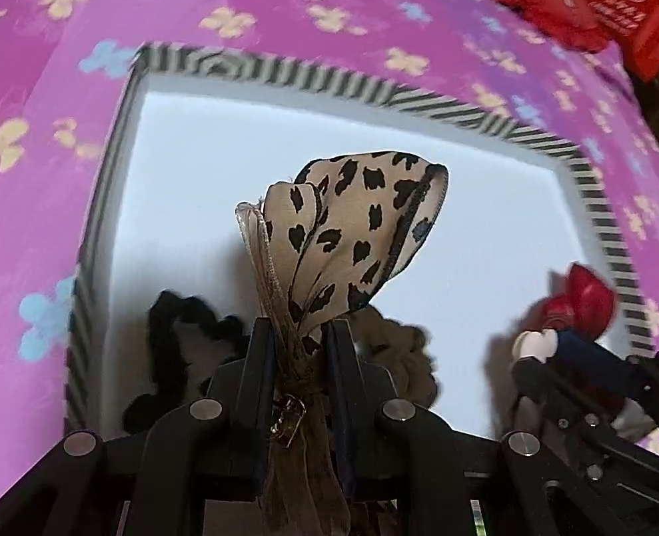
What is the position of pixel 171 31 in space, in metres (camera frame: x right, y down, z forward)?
(-0.107, -0.162, 0.233)

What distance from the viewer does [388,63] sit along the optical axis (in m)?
0.30

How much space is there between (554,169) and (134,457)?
35.3cm

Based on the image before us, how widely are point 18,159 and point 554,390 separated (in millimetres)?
283

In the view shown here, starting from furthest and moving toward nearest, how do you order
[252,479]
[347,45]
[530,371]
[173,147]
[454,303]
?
[347,45] > [454,303] > [173,147] > [530,371] > [252,479]

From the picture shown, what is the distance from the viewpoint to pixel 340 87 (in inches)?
8.65

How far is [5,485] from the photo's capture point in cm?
10.6

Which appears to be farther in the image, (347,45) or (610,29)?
(610,29)

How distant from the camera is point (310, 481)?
110 mm

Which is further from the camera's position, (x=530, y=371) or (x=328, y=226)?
(x=530, y=371)

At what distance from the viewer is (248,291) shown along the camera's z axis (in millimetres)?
178

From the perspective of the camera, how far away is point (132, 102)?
17.3 centimetres

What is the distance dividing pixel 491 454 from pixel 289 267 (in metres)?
0.07

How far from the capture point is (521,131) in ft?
0.87

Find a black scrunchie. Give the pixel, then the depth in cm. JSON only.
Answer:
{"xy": [177, 327], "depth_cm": 15.5}

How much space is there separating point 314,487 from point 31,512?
81mm

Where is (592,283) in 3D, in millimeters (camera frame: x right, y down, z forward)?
(171, 13, 228)

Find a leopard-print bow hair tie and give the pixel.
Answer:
(350, 234)

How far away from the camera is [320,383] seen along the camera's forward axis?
11.8cm
